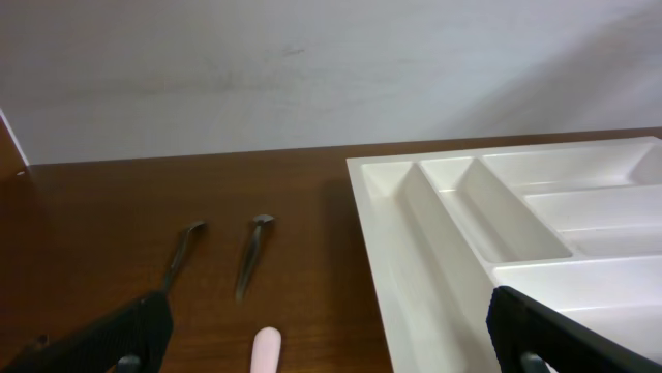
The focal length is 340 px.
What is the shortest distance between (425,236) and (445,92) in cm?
30.8

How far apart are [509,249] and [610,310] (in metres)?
0.101

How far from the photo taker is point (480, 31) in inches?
21.34

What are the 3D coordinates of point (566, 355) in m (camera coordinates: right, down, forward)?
(0.046, 0.033, 0.065)

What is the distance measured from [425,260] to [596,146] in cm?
30.5

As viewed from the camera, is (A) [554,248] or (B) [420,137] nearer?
(A) [554,248]

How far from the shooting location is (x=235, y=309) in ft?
1.040

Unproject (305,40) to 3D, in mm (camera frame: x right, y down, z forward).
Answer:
(-43, -235, 539)

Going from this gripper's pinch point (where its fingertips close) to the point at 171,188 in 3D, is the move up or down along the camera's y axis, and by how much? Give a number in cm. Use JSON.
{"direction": "up", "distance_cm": 3.3}

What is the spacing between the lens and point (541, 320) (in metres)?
0.073

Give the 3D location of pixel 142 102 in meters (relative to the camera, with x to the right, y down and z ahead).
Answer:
(-0.327, -0.147, 0.574)

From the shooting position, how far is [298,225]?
428 millimetres

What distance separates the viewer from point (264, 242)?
399 mm

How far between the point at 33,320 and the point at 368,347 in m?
0.316

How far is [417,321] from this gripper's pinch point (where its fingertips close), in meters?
0.238

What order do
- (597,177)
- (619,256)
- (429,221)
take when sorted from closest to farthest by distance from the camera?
1. (619,256)
2. (429,221)
3. (597,177)

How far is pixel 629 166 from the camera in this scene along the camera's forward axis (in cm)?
46.8

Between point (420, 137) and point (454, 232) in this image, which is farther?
point (420, 137)

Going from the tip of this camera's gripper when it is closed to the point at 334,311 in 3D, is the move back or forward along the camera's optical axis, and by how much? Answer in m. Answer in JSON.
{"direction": "forward", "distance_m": 0.215}

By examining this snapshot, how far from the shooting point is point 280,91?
57.7 cm

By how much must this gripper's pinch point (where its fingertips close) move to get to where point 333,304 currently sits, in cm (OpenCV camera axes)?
(0.2, 7.6, 22.2)

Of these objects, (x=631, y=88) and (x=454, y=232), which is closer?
(x=454, y=232)

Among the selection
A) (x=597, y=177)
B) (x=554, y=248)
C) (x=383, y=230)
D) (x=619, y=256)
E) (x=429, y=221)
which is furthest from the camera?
(x=597, y=177)

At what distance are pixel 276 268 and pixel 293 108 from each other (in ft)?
1.060

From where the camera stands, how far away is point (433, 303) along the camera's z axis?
0.319 m

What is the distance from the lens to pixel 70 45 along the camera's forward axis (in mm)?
526

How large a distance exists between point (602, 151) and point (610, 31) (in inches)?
9.65
